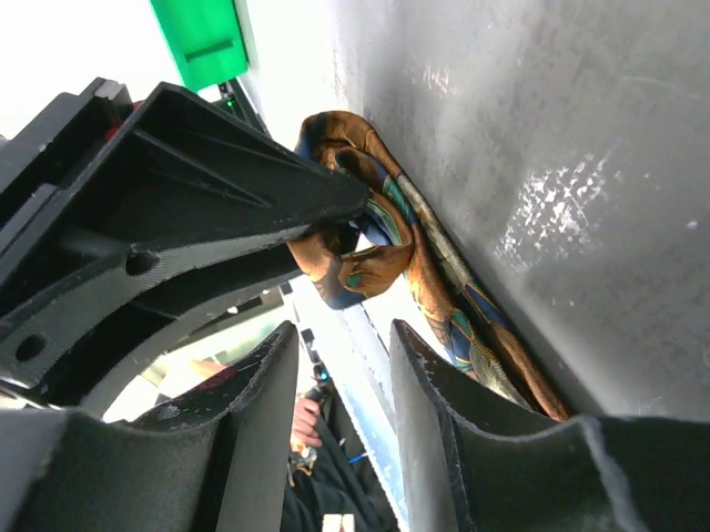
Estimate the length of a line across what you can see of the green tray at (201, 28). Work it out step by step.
Physical size ≈ 5.8 cm
Opposite edges: (169, 47), (237, 24)
Size in pixels = sqrt((237 - 169)^2 + (47 - 24)^2) = 72 px
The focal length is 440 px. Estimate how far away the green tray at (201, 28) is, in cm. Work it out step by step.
Depth = focal length * physical size / size in pixels = 440 * 5.8 / 72 = 35.4 cm
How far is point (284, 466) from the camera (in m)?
0.115
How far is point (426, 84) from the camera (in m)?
0.123
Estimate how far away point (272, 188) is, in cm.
14.7
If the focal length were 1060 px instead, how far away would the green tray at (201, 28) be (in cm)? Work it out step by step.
Depth = focal length * physical size / size in pixels = 1060 * 5.8 / 72 = 85.4 cm
